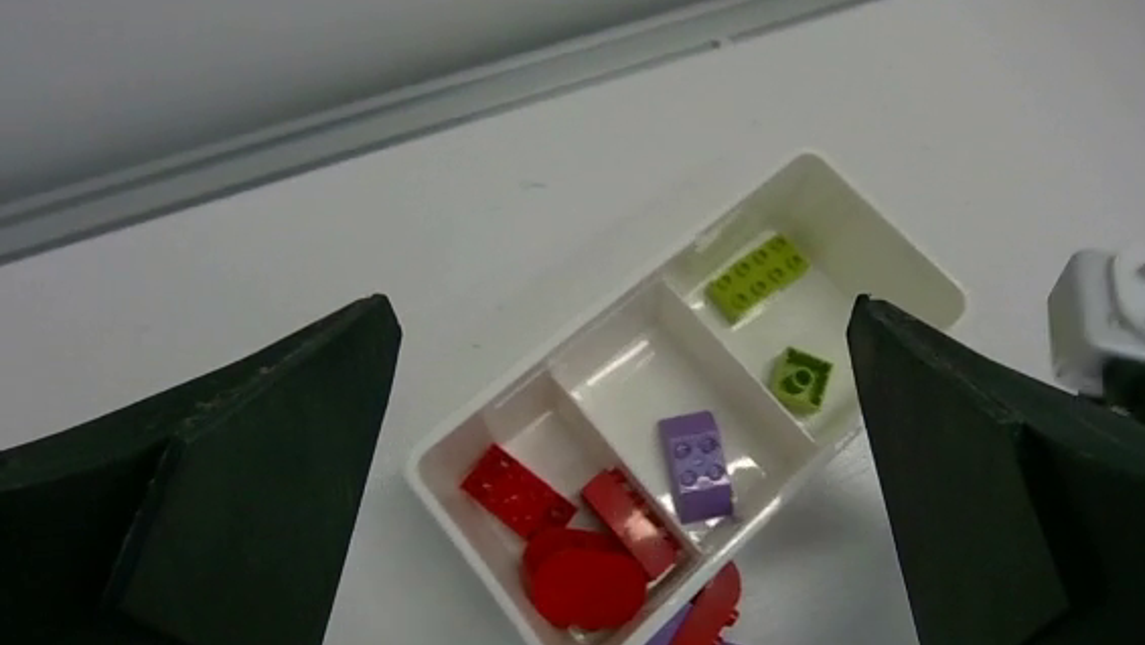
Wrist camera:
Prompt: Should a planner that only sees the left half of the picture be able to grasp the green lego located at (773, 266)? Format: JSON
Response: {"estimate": "no"}

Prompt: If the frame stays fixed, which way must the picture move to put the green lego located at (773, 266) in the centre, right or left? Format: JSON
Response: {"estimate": "left"}

